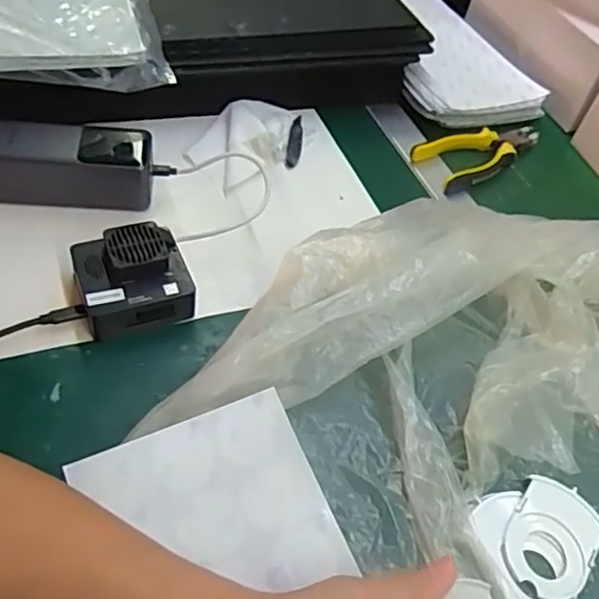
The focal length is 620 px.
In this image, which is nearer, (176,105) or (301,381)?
(301,381)

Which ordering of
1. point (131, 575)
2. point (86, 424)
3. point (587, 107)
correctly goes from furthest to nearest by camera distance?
point (587, 107) → point (86, 424) → point (131, 575)

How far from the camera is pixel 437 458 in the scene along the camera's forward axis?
414mm

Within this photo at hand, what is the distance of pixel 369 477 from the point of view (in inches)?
16.34

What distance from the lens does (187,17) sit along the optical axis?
69.6cm

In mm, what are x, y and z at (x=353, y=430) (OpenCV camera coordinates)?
(38, 91, 434)

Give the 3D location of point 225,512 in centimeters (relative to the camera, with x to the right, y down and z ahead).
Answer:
(-4.6, 13.1, 38.3)

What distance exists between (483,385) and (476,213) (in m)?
0.157

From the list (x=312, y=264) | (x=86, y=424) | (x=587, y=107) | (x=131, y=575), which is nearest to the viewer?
(x=131, y=575)

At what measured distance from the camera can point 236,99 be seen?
62.7 centimetres

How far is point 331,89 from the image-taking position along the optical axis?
0.660 meters

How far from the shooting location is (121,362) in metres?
0.446

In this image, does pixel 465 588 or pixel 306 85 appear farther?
pixel 306 85

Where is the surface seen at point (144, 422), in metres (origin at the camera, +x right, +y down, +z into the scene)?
(-0.098, 0.078, 0.395)

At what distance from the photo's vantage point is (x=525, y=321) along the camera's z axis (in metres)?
0.505

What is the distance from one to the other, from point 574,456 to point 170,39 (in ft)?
1.620

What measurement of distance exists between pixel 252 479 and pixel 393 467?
9.7 cm

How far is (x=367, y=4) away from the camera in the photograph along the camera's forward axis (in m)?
0.668

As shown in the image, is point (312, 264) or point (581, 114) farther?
point (581, 114)

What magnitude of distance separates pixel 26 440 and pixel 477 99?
0.558 metres

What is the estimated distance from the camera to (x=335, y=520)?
39.1cm

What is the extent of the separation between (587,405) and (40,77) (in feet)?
1.634

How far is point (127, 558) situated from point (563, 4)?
0.694 meters
